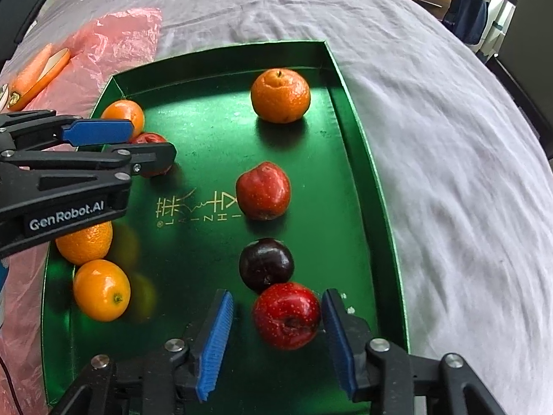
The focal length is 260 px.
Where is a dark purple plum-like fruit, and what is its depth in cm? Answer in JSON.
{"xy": [266, 264], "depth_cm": 13.0}
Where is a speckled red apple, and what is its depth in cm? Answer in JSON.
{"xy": [286, 316], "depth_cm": 10.9}
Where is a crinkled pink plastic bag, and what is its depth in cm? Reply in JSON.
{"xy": [124, 30], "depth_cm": 26.3}
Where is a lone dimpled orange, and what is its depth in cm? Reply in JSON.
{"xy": [281, 95], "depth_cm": 16.2}
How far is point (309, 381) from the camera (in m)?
0.124
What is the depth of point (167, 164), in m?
0.156
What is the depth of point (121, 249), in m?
0.156
